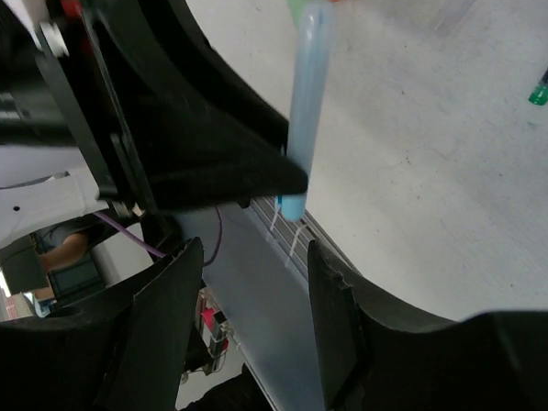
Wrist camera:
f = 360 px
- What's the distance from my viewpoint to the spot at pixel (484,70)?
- 23.6 cm
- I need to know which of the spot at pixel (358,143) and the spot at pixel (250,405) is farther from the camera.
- the spot at pixel (250,405)
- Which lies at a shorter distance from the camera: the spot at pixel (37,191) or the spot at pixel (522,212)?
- the spot at pixel (522,212)
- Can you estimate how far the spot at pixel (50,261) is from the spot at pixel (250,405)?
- 85.6 cm
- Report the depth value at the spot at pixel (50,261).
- 127.0 cm
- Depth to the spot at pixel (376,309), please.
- 7.8 cm
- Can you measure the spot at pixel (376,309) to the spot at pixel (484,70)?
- 22.5 cm
